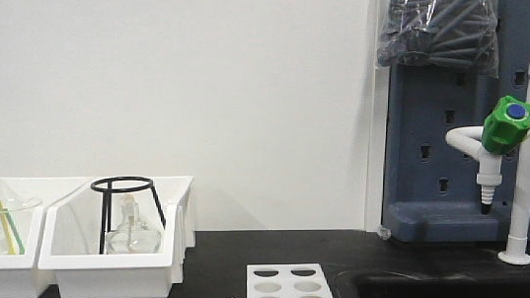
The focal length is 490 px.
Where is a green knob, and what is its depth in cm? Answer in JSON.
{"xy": [507, 124], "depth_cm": 46.5}
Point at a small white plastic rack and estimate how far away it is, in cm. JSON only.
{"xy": [272, 284], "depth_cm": 41.6}
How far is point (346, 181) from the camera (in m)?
0.835
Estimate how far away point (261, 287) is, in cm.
41.2
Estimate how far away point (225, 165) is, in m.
0.828
